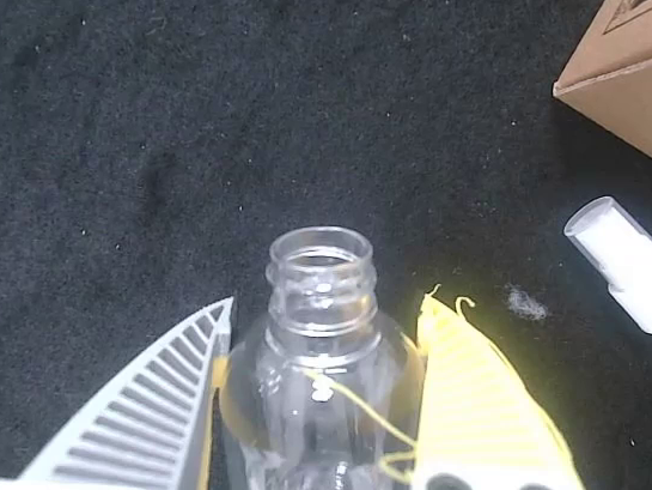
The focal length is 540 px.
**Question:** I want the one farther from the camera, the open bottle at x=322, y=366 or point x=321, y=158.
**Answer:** point x=321, y=158

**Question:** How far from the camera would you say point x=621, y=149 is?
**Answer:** roughly 17.6 cm

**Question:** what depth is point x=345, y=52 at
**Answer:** roughly 17.0 cm

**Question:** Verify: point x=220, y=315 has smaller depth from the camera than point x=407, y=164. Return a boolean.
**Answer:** true

